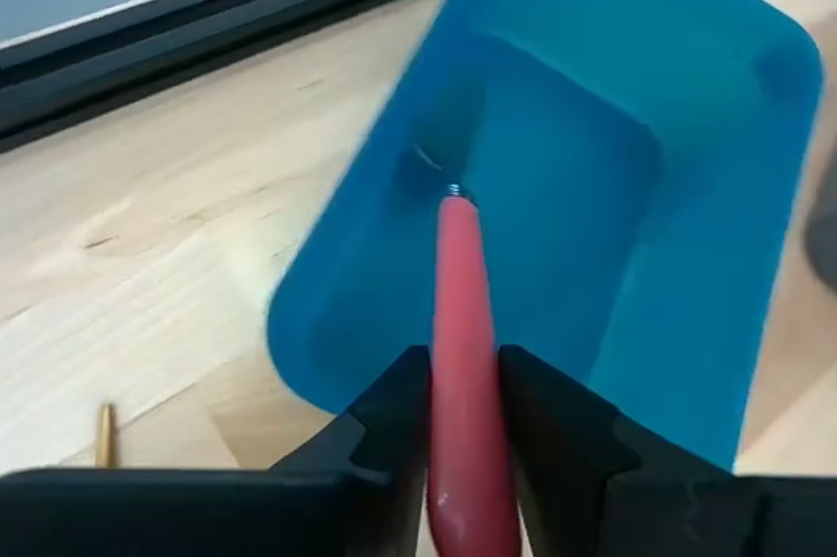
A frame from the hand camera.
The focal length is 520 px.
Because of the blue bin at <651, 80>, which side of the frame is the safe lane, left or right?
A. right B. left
B
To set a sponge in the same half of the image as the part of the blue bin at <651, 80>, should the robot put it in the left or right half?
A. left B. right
B
